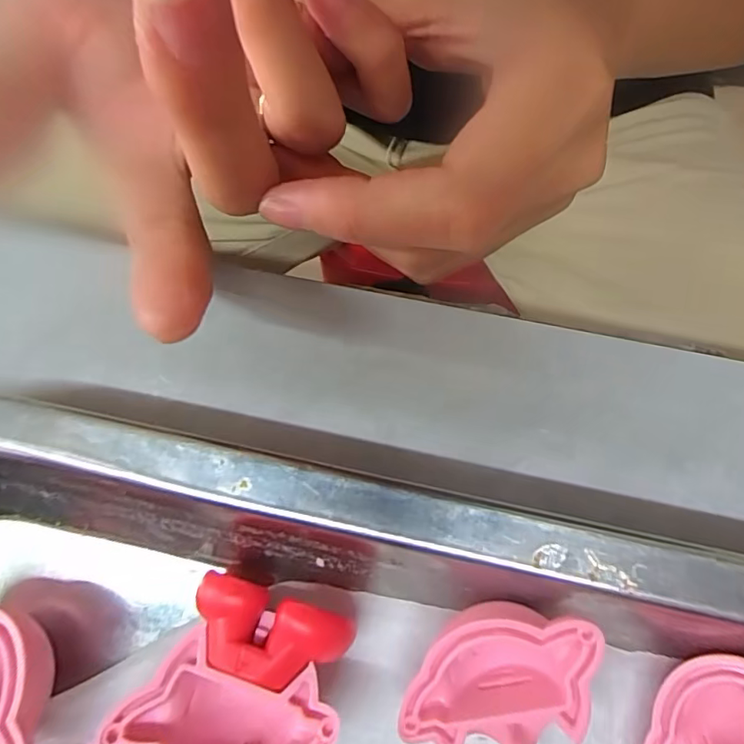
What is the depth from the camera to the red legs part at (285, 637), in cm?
9.5
